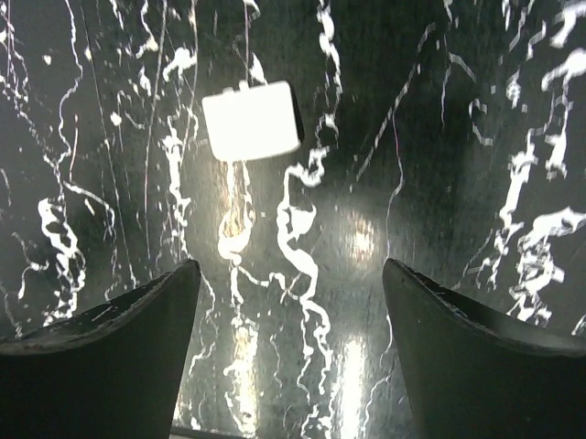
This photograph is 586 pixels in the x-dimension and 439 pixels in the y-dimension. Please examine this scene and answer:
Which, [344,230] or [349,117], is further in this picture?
[344,230]

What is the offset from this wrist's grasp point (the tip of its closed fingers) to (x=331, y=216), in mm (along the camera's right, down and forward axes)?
(22, -23, 60)

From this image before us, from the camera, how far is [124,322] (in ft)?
0.276

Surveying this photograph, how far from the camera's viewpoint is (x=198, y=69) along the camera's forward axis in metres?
0.191

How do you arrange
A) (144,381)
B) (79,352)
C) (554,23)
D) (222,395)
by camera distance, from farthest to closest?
(222,395), (554,23), (144,381), (79,352)

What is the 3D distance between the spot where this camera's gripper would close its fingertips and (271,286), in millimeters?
91

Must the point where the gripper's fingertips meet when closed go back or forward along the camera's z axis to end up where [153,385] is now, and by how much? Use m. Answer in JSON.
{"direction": "back", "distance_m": 0.049}

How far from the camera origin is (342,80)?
0.592 feet

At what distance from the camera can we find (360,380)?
25.4 centimetres

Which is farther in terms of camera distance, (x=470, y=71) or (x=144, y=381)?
(x=470, y=71)

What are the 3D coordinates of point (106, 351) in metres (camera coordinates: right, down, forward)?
(-0.040, 0.027, 0.075)

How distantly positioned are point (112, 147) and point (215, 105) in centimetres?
7.4

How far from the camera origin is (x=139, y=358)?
0.091 m

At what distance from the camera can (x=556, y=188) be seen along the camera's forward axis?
0.183m

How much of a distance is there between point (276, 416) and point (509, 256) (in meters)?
0.208

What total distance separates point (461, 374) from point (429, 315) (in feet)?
0.067

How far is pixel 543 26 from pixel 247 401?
299 millimetres

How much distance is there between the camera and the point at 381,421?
265mm

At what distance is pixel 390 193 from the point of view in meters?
0.199

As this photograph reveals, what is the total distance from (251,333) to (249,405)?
0.073 metres

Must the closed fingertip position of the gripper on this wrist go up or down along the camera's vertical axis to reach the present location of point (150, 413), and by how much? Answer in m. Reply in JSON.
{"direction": "down", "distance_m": 0.033}

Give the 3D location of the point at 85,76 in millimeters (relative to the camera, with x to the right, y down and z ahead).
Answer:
(-121, -84, 203)

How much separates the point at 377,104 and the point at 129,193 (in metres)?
0.160

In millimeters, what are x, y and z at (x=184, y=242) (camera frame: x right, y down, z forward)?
(-73, 13, 234)

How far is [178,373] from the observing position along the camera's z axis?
0.121 meters

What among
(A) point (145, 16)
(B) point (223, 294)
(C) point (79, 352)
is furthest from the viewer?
(B) point (223, 294)

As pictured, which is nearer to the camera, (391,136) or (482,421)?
(482,421)
